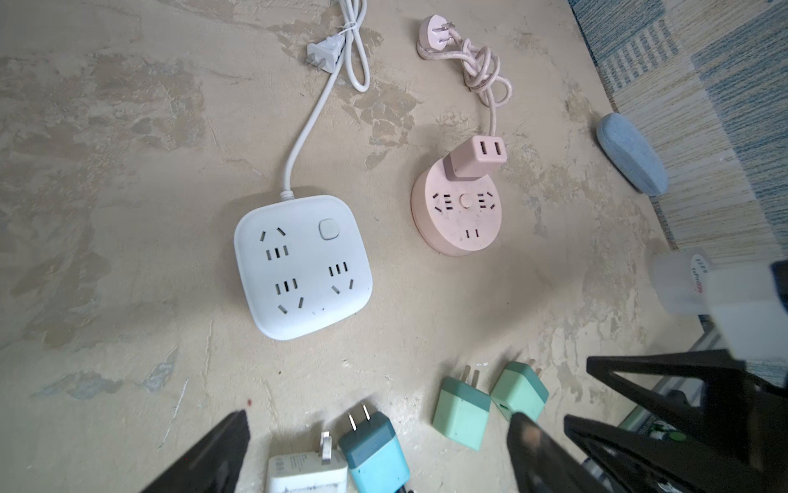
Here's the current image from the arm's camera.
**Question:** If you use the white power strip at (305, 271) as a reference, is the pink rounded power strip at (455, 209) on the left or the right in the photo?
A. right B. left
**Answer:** A

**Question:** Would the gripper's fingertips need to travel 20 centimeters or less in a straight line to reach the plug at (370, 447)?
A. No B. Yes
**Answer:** B

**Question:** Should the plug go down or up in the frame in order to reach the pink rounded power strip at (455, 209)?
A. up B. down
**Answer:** A

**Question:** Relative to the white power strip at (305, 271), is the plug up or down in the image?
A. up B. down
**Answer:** B

